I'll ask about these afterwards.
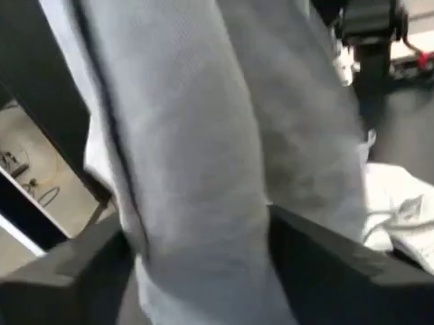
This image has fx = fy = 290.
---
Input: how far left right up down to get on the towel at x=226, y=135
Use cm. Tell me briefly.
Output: Move 0.4 cm to the right and 3.6 cm up to align with the towel at x=226, y=135.
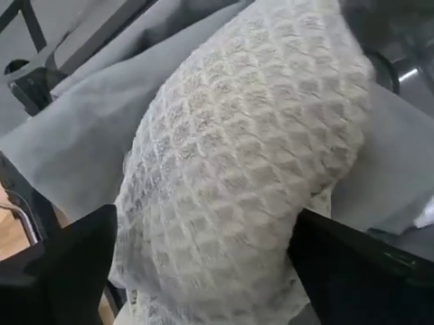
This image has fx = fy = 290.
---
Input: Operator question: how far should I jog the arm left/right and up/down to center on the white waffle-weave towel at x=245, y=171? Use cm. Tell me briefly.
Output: 1.1 cm to the right and 2.4 cm up.
